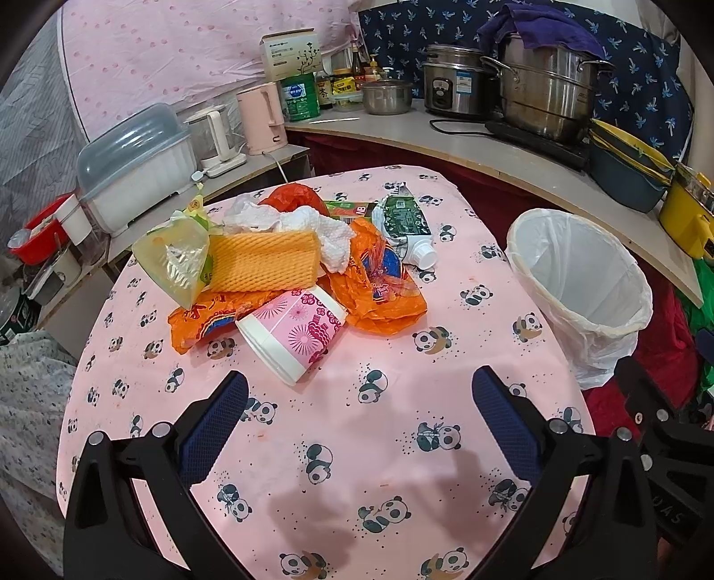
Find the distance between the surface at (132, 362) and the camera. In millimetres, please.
265 mm

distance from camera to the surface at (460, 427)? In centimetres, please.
18.8 cm

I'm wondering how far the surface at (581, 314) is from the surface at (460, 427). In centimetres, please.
40.3 cm

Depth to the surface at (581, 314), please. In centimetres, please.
39.1 cm

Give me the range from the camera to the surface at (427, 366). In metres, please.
0.232 m

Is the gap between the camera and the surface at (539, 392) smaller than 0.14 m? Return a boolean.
false

